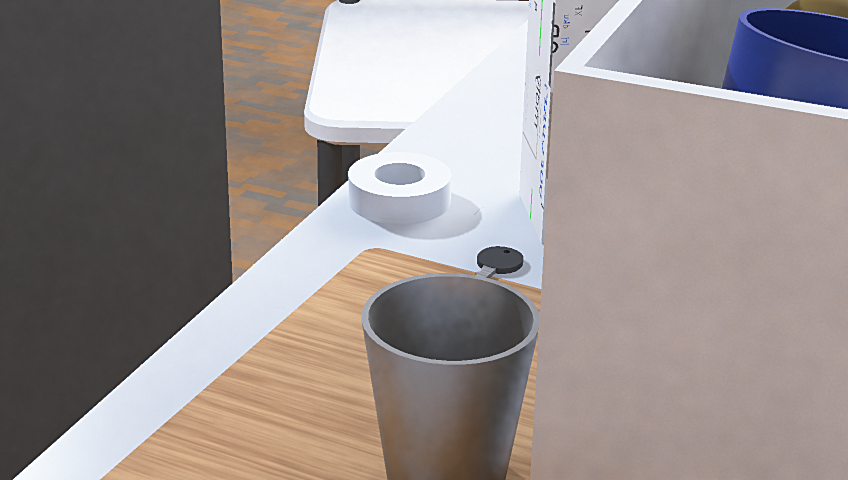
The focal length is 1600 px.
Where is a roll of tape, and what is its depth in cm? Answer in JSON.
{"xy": [399, 188], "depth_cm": 97.8}
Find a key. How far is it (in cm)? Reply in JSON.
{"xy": [498, 261], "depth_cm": 92.9}
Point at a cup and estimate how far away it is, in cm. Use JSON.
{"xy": [442, 397], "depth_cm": 68.7}
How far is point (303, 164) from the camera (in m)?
2.750
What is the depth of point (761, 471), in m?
0.656
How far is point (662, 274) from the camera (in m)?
0.634
